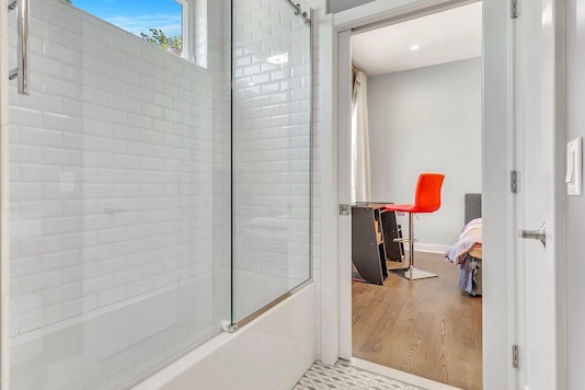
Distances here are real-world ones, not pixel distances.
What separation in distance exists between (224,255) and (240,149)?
63 centimetres

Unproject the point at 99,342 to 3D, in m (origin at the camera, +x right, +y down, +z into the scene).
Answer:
(-0.90, 0.68, 1.49)

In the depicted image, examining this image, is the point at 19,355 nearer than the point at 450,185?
Yes

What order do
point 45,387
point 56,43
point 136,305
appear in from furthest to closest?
point 136,305 > point 56,43 > point 45,387

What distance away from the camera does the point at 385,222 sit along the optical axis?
4412 millimetres

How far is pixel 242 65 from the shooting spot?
6.29 ft

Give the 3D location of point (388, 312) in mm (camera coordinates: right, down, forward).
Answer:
(763, 945, 2706)

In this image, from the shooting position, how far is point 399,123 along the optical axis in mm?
5277

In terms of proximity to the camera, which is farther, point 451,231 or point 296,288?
point 451,231

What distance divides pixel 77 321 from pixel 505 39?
2.33 meters

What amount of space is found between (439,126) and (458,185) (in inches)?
35.4

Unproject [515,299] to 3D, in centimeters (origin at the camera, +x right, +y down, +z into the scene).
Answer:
(96, 45, 150)

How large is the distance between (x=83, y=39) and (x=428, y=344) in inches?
104

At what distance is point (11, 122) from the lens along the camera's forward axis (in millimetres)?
1322

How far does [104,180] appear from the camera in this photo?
1673 millimetres

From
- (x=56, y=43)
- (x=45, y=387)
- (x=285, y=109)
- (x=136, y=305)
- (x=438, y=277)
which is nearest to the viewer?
(x=45, y=387)

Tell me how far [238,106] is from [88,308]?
1.30m

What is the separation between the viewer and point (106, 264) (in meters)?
1.68

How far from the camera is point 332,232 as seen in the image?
6.47 ft

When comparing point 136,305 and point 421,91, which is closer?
point 136,305

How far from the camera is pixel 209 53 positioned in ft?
6.61

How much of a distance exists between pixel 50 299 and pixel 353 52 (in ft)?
13.8

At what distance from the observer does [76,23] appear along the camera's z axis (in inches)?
60.3
